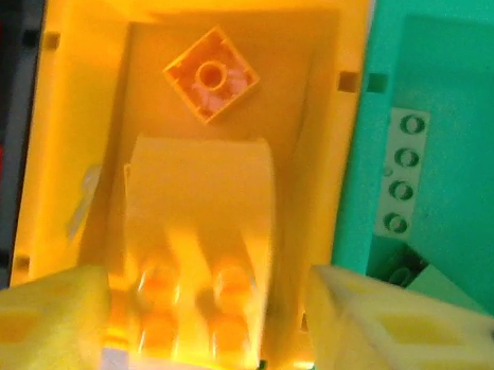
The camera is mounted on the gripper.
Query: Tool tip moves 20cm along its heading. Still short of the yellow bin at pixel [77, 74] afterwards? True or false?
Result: false
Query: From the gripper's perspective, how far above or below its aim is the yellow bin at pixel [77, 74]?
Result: 1.8cm up
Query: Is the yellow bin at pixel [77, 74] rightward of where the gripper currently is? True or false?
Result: false
